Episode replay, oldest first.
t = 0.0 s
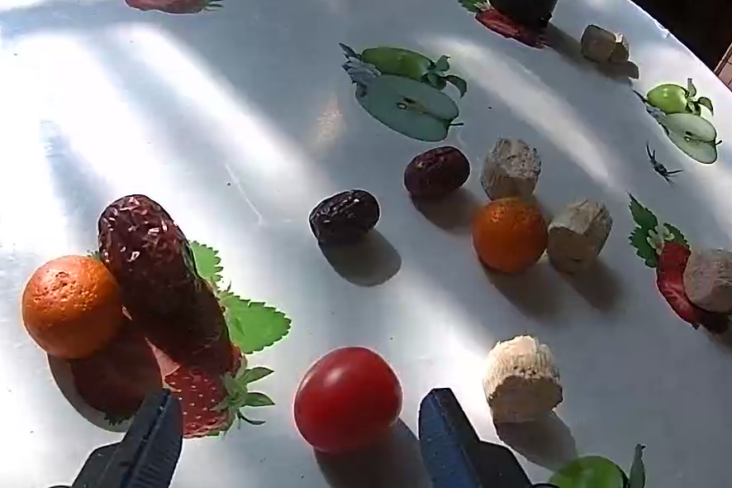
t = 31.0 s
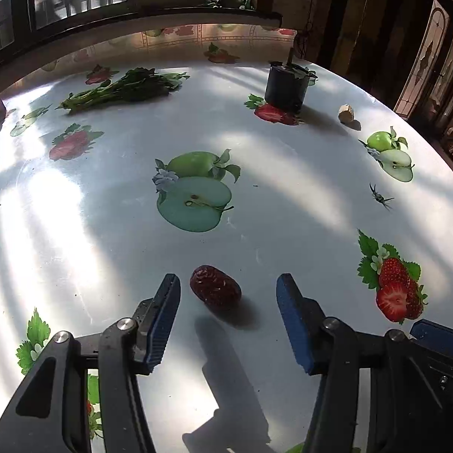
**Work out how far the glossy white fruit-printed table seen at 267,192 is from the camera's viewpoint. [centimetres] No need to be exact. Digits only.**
19

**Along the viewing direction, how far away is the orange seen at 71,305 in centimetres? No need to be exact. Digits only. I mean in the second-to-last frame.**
14

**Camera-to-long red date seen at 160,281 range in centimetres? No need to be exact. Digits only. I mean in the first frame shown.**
15

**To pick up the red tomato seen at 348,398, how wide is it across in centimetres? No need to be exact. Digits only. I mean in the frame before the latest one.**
3

